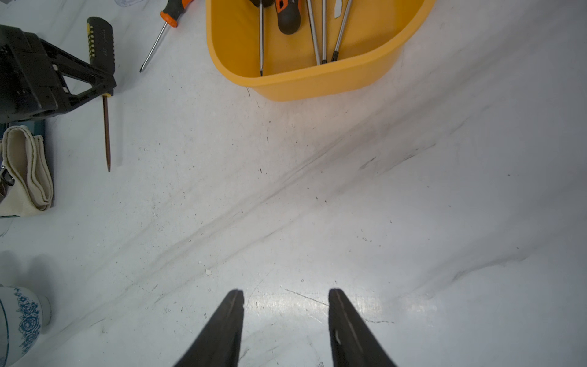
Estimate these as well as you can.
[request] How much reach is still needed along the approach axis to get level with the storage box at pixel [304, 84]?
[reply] The gripper's remaining advance to be level with the storage box at pixel [304, 84] is 4.3 in.
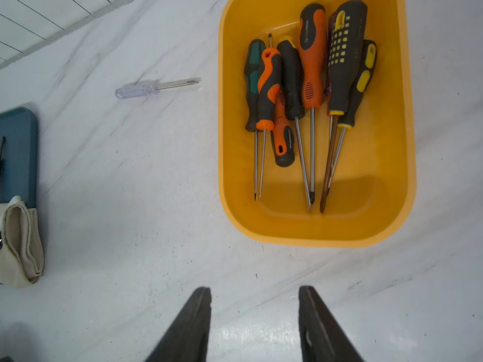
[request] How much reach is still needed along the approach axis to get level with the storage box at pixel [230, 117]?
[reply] The gripper's remaining advance to be level with the storage box at pixel [230, 117] is 6.7 in.
